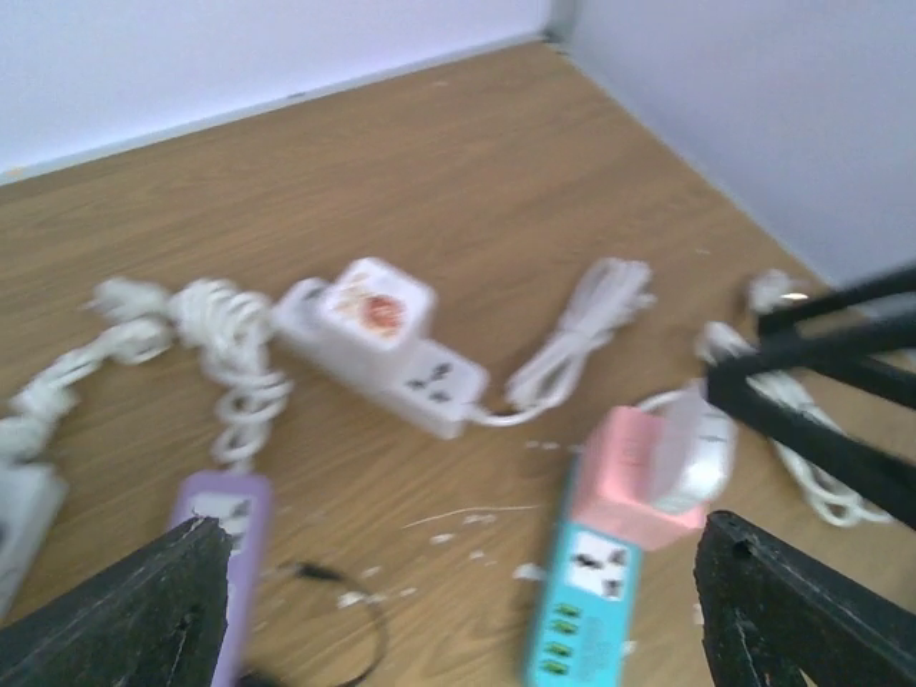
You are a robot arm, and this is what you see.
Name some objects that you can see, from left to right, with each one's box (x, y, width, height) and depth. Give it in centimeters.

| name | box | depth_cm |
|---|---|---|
| bundled white cable | [0, 278, 292, 193] | 38.5 |
| purple power strip | [170, 471, 102, 216] | 33.2 |
| black cable | [239, 562, 150, 125] | 34.5 |
| white power strip | [273, 258, 380, 181] | 33.7 |
| white cube | [316, 258, 121, 130] | 33.9 |
| bundled white cable | [469, 259, 185, 168] | 44.6 |
| turquoise power strip | [525, 468, 116, 219] | 32.4 |
| pink cube | [570, 406, 136, 145] | 31.3 |
| bundled white cable | [697, 271, 195, 256] | 40.1 |

